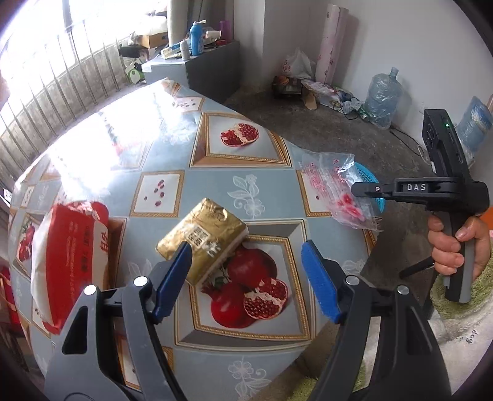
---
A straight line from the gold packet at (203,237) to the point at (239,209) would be 6.2 centimeters long.
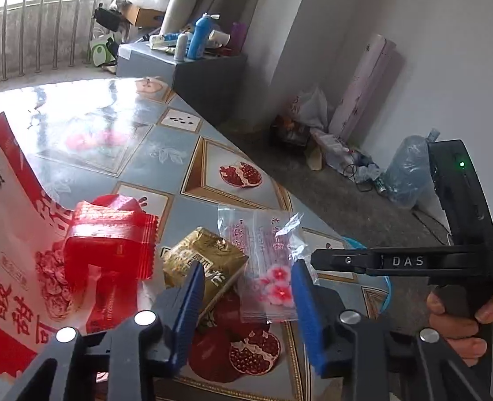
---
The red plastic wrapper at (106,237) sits 15.6 centimeters from the camera.
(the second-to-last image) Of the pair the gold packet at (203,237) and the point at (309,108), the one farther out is the point at (309,108).
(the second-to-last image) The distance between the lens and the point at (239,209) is 21.1 centimeters.
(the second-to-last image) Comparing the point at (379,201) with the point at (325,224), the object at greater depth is the point at (379,201).
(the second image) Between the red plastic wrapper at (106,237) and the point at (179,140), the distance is 24.6 centimeters.
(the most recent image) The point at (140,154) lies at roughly 32.8 centimeters from the camera.
